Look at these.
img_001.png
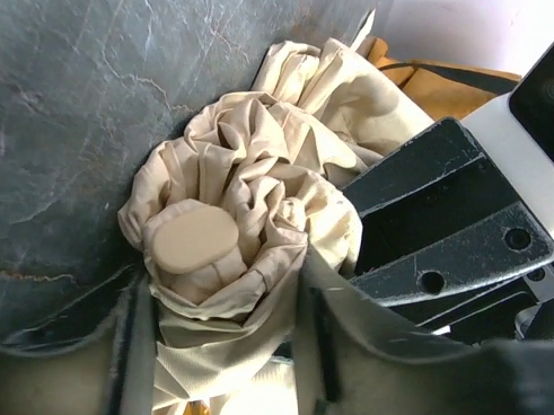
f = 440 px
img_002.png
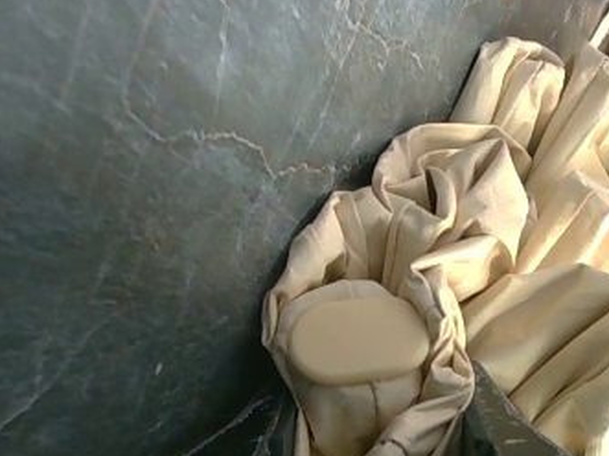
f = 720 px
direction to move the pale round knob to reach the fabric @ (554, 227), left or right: right
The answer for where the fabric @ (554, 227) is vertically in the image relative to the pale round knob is up.
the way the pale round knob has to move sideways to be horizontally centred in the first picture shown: right.
